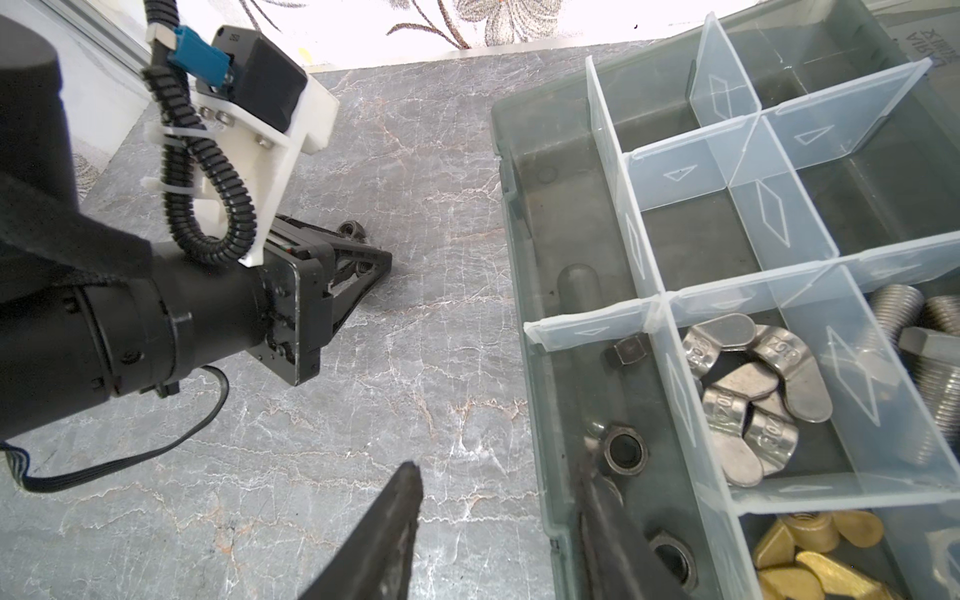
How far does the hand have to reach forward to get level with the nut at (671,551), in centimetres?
about 2.3 centimetres
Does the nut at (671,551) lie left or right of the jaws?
right
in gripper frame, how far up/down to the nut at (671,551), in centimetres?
8.0 centimetres down
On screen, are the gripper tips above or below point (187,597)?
above
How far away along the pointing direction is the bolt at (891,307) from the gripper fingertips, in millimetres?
about 67 millimetres
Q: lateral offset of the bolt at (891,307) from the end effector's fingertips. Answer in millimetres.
180 millimetres right
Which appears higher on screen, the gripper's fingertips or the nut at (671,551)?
the gripper's fingertips
